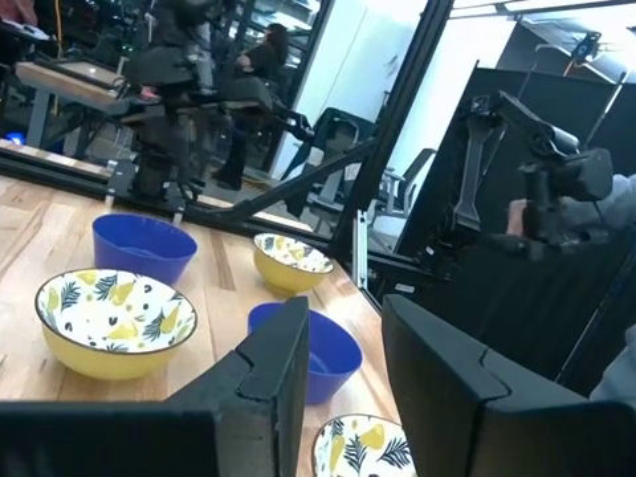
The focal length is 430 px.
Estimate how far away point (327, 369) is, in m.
0.469
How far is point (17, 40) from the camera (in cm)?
323.2
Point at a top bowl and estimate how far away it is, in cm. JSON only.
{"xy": [288, 272], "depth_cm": 58.1}
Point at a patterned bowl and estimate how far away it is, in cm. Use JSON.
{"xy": [117, 318], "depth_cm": 39.4}
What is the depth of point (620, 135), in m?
2.135
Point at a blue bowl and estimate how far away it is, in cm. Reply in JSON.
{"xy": [335, 350], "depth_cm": 47.3}
